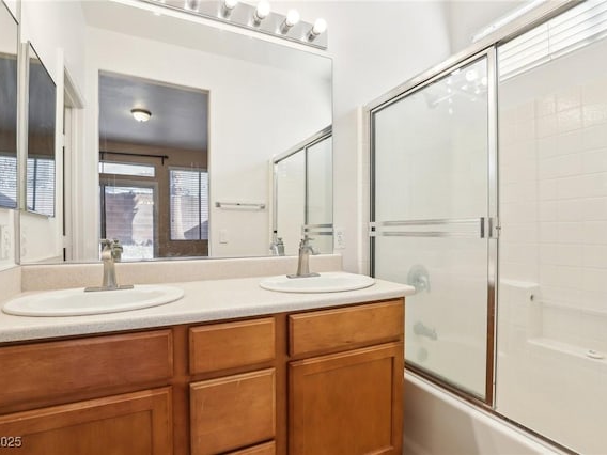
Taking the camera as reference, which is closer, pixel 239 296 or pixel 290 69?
pixel 239 296

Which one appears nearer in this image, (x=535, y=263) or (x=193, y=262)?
(x=193, y=262)

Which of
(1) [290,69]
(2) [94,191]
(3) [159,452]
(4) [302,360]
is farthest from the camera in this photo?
(1) [290,69]

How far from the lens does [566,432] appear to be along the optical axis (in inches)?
62.9

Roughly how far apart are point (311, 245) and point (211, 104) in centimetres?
93

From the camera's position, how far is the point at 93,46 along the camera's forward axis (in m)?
1.46

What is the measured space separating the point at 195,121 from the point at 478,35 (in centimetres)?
204

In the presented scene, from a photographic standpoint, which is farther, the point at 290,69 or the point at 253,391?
the point at 290,69

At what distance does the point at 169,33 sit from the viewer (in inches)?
62.1

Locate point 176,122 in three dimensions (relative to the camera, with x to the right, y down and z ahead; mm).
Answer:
(-609, -506, 1586)

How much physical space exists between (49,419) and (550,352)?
2.50 m

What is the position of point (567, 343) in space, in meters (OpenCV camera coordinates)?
(1.63, 0.71, 2.03)

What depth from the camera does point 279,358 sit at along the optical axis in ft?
3.69

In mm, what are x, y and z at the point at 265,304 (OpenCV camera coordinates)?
(-124, 253, 1078)

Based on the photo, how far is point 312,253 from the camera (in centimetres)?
187

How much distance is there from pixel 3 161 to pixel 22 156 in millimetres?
187

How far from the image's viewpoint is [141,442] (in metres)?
0.92

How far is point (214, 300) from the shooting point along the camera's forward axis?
44.2 inches

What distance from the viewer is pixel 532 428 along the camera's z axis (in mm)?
1312

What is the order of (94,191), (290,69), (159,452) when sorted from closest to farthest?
(159,452) < (94,191) < (290,69)

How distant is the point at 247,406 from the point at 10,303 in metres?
0.77

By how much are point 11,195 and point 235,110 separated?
3.31ft

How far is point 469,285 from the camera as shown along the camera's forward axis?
1631 millimetres
